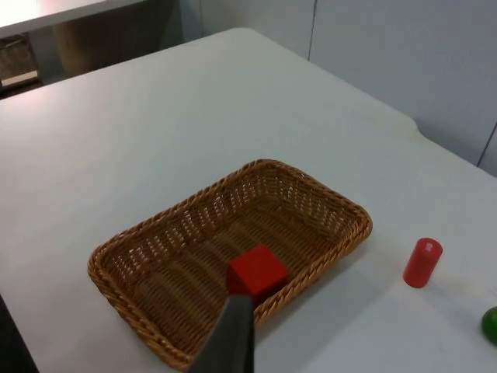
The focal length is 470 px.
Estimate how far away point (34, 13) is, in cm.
119.6
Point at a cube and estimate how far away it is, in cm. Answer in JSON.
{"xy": [256, 272], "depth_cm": 50.2}
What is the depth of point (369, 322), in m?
0.537
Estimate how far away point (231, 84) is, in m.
0.927
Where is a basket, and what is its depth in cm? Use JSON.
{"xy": [156, 225], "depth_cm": 55.8}
